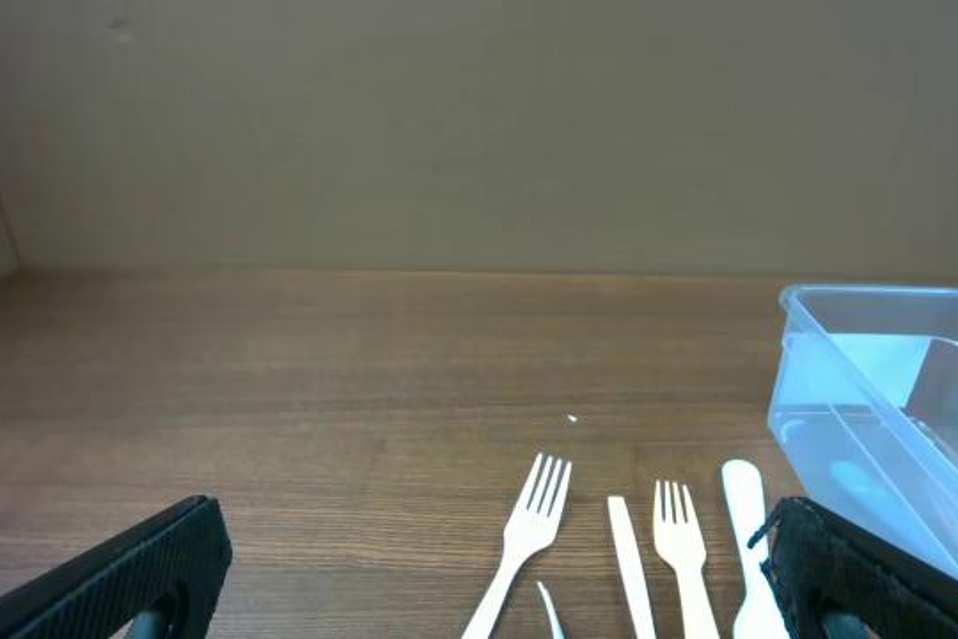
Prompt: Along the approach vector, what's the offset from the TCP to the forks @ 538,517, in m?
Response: Around 0.171 m to go.

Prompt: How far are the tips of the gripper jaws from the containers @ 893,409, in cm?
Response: About 24.3 cm straight-line.

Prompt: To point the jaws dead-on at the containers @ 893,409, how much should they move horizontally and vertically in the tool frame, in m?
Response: It's 0.178 m right and 0.078 m down.

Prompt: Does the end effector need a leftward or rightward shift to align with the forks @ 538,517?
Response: Right for the forks @ 538,517.

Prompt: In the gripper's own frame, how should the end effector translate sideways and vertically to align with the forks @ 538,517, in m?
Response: Move the gripper 0.020 m right and 0.169 m down.

